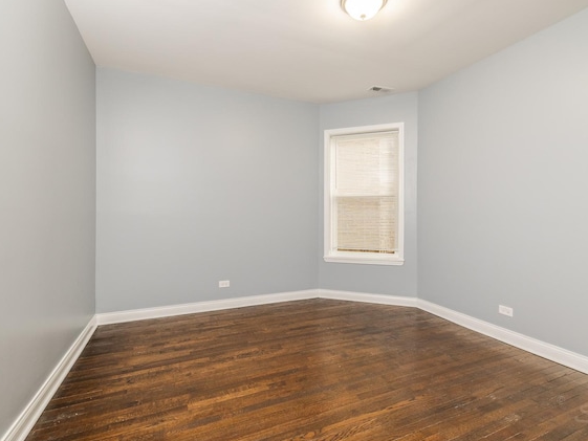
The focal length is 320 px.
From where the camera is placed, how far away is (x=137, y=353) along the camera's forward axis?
2761 millimetres

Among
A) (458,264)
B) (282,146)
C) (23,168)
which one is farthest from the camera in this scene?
(282,146)

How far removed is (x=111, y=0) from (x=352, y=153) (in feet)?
10.0

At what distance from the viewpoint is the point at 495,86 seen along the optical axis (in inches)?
119

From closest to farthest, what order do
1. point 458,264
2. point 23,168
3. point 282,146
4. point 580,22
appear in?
point 23,168
point 580,22
point 458,264
point 282,146

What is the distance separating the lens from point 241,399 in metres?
2.05

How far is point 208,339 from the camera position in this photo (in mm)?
3053

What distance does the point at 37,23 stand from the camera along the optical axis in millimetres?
1947

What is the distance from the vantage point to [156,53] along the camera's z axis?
3.14 metres

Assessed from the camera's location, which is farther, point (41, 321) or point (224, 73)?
point (224, 73)

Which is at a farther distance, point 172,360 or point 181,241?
point 181,241

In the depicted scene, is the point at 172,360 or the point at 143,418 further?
the point at 172,360

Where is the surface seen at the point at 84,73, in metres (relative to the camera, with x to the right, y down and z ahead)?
(-1.94, -1.36, 3.00)

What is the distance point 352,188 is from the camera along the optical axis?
14.5 ft

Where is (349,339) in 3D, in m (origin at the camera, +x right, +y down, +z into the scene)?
(0.54, 1.14, 3.00)

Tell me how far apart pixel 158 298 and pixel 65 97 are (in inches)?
87.5

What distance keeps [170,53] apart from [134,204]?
5.35ft

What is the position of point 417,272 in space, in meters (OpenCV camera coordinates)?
(1.61, 0.68, 4.03)

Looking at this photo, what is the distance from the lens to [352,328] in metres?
3.30

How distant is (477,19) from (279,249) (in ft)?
10.5

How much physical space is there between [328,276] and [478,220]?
81.1 inches

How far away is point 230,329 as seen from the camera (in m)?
3.32

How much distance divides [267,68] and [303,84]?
22.1 inches
